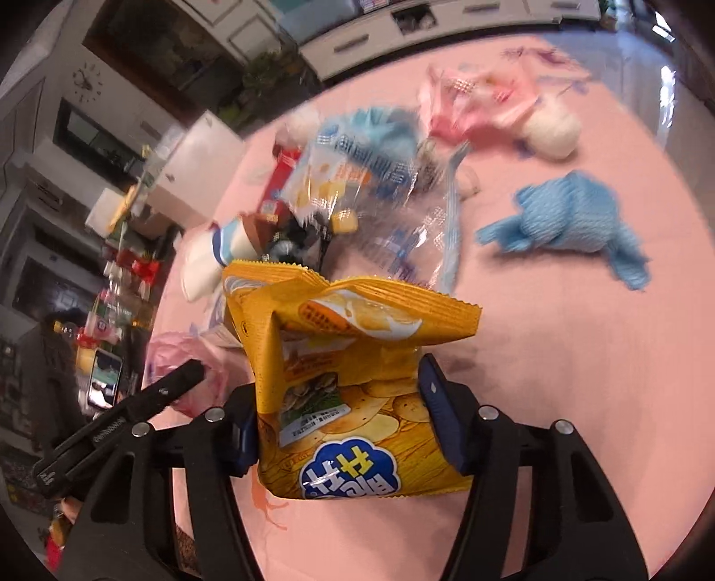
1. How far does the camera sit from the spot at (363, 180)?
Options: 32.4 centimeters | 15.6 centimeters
15.6 centimeters
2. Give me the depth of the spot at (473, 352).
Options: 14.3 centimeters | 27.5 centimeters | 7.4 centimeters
14.3 centimeters
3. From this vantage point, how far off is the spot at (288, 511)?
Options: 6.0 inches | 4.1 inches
6.0 inches
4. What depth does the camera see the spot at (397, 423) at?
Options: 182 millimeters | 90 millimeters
90 millimeters
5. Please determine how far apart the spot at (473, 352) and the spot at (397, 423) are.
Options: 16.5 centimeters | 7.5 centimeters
7.5 centimeters
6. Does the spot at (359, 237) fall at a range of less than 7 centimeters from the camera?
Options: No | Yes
No
